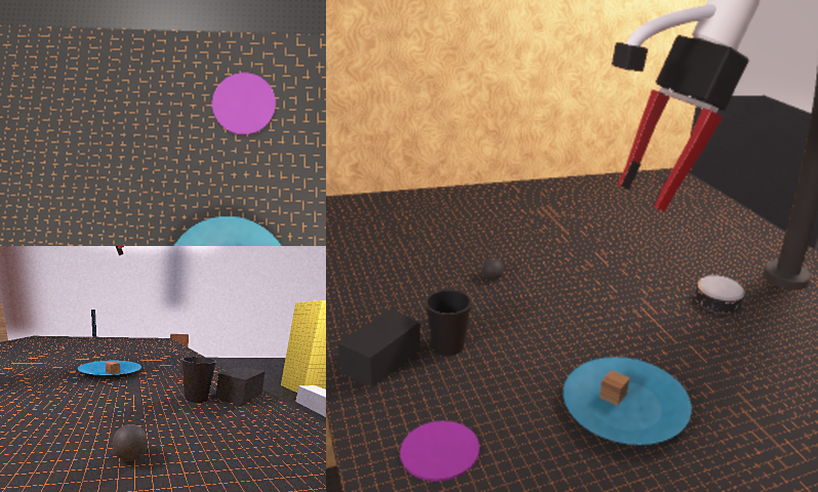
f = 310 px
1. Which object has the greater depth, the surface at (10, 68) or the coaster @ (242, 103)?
the surface at (10, 68)
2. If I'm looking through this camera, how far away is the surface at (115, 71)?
0.54 m
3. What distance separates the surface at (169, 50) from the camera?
0.53 m
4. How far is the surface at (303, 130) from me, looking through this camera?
0.45 m
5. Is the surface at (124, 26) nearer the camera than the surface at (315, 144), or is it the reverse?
the surface at (315, 144)
